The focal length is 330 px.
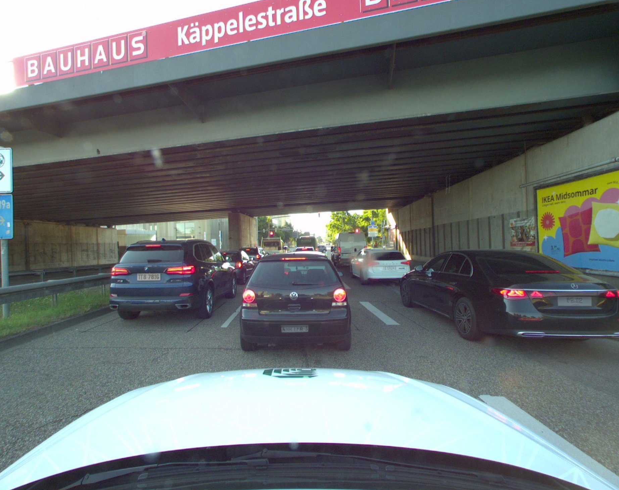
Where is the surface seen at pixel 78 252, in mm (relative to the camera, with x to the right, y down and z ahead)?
(-26000, 882, 34687)

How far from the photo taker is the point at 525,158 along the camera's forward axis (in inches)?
493

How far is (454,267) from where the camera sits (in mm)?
6200

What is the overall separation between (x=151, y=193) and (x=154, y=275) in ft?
49.6

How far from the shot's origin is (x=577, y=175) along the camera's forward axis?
9865 mm

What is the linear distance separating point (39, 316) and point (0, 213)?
2761cm

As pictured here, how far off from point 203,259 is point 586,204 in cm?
1039

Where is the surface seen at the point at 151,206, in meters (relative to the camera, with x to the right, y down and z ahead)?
(-12.55, -3.02, 24.83)

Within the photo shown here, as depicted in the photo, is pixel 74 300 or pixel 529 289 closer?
pixel 529 289

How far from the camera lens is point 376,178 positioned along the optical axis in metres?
18.3

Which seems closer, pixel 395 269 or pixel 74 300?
pixel 74 300

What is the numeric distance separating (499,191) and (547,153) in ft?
10.1

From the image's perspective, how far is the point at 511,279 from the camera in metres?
4.85

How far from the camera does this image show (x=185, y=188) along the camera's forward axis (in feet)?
60.8

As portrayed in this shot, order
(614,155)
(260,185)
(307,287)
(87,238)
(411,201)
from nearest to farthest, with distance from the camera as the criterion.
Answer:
(307,287)
(614,155)
(260,185)
(411,201)
(87,238)

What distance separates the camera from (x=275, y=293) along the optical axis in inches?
175

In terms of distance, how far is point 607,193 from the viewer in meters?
8.98

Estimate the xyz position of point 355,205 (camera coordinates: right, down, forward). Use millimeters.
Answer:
(4278, -3729, 31743)

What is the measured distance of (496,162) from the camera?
50.7ft

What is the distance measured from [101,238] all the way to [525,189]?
140 ft

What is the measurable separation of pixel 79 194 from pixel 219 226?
183ft

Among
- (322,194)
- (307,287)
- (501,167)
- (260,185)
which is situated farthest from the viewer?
(322,194)

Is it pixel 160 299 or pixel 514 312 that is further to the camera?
pixel 160 299
